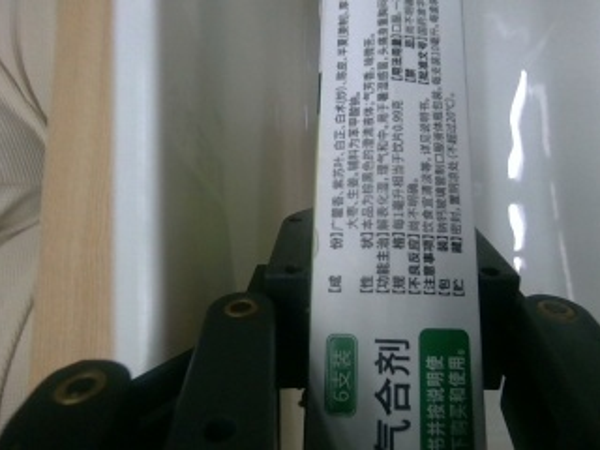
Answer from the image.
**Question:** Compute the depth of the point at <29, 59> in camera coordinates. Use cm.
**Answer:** 27.6 cm

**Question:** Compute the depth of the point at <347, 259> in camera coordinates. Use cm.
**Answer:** 7.2 cm

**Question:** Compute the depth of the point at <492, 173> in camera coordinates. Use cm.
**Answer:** 18.9 cm

